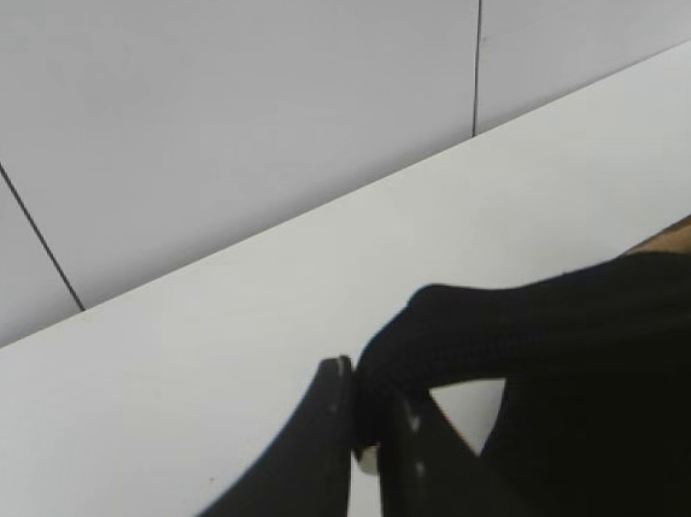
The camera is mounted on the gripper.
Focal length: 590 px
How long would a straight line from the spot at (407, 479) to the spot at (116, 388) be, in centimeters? 33 centimeters
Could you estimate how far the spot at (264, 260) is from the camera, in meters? 0.45 meters
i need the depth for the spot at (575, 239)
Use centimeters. 44 centimeters
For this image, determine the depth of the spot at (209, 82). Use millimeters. 399 millimeters
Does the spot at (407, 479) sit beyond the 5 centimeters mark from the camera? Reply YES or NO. YES
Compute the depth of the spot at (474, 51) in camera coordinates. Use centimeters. 51 centimeters
